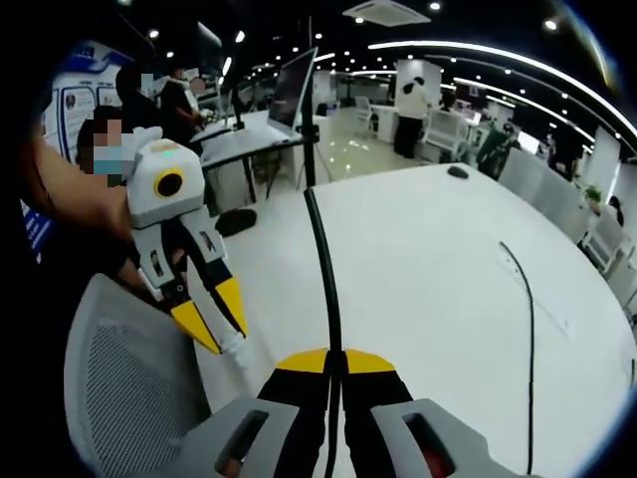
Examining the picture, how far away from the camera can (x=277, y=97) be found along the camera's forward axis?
1.835 feet

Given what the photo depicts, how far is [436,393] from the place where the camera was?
19.0 cm

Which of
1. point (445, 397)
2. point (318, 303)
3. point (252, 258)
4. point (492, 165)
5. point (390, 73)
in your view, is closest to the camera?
point (445, 397)

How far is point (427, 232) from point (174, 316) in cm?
46.2

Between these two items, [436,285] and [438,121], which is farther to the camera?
[438,121]

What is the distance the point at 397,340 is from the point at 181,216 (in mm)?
294

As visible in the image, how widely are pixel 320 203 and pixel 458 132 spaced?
276.1cm

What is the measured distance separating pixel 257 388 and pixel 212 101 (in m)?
4.030

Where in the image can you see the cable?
[323, 270]

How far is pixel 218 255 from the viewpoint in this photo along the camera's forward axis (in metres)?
0.171

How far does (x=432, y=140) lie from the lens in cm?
240.7

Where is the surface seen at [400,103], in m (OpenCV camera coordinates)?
(1.176, -2.344, 2.672)

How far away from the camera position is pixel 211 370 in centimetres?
21.1

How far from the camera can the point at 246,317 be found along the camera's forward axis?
0.278m

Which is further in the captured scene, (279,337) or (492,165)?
(492,165)

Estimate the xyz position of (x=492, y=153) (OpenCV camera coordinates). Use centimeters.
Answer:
(194.2, -111.4, 173.9)

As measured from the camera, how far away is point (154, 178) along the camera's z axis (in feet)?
0.373

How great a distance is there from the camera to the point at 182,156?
4.99 inches
